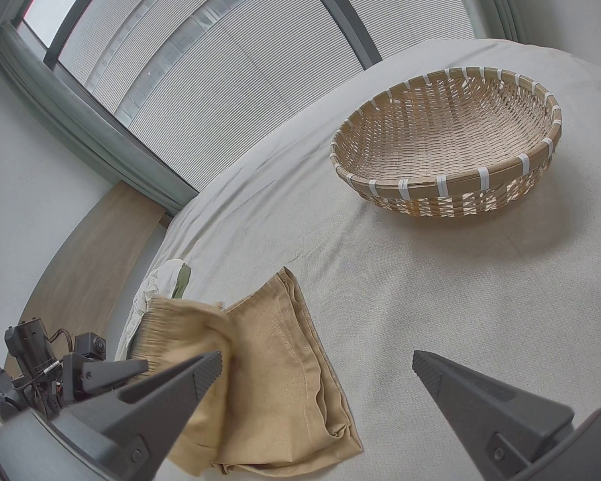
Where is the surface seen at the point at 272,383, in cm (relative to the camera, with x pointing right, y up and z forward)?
(-3.4, -16.1, 20.4)

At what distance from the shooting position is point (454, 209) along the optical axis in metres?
0.148

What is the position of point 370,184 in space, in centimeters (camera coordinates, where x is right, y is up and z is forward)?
(6.1, 5.0, 17.5)

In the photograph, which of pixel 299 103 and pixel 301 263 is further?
pixel 299 103

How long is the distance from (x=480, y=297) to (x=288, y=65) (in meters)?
1.316

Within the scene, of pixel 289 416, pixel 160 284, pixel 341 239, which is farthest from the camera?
pixel 160 284

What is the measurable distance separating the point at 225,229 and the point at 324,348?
0.453 m

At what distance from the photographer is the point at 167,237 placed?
109.7 centimetres

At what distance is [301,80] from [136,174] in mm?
1151

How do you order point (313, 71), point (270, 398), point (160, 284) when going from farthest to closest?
point (313, 71), point (160, 284), point (270, 398)

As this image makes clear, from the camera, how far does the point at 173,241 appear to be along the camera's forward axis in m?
0.940

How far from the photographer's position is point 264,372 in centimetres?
21.8

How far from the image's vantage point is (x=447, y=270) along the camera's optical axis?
0.158 metres

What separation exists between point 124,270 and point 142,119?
3.054 feet

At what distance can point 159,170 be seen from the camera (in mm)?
1155

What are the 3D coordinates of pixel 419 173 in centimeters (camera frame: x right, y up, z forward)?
(15.9, 9.2, 24.5)

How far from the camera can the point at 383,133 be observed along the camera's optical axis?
29.5cm

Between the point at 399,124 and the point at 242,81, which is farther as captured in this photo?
the point at 242,81

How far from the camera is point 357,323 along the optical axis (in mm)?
190

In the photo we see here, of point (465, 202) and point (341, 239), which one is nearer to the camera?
point (465, 202)

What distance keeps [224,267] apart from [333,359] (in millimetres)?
332

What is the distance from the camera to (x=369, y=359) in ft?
0.531

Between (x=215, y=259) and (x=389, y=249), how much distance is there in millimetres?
421
